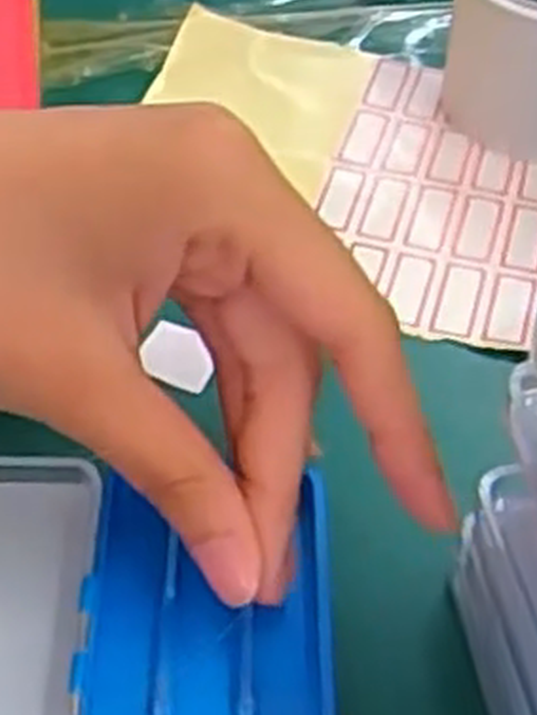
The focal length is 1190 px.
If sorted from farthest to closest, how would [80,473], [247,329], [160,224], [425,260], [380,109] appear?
1. [380,109]
2. [425,260]
3. [80,473]
4. [247,329]
5. [160,224]

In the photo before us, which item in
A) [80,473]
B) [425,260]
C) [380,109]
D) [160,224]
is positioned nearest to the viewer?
[160,224]

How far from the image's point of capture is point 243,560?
25.3cm

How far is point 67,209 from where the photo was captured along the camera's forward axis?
0.229 metres

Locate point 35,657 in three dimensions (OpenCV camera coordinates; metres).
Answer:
(-0.054, 0.069, 0.273)

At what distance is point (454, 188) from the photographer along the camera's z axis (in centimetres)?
39.1

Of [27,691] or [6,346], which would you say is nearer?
[6,346]

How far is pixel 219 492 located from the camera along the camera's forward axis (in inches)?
9.87

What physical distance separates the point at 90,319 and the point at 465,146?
209 millimetres

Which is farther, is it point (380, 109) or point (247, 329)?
point (380, 109)

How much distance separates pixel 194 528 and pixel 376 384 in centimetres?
5.1

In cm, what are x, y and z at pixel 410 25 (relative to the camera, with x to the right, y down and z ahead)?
(5.4, -12.7, 45.2)

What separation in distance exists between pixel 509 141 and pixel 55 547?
0.700 feet

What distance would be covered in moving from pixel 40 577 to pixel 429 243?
16.3 cm

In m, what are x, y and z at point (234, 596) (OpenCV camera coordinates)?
(-0.007, 0.050, 0.254)

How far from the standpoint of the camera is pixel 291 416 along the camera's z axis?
254 millimetres

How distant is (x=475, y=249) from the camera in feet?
1.211

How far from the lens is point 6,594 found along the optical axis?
11.13 inches

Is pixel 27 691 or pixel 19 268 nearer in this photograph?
pixel 19 268

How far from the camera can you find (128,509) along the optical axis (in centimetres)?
29.0

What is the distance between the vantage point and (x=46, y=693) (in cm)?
26.8

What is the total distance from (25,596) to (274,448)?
0.247ft

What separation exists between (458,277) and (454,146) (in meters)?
0.066
